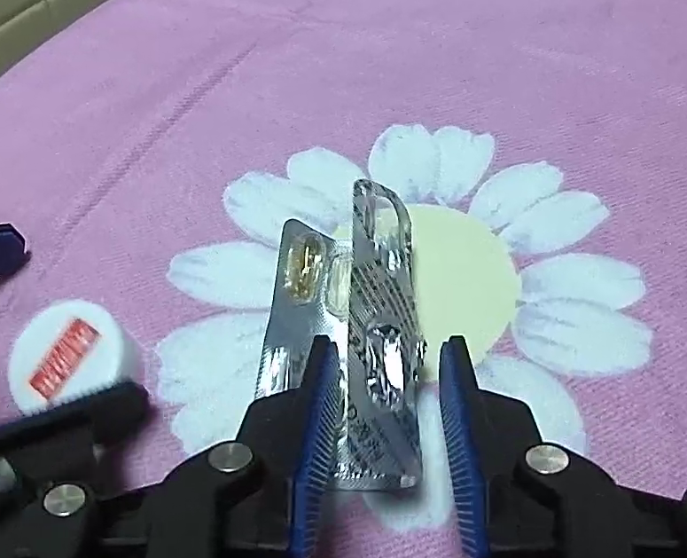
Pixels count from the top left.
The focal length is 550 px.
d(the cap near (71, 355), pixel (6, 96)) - 7.1 inches.
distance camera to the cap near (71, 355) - 5.2 inches.
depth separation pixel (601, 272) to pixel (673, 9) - 3.5 inches.
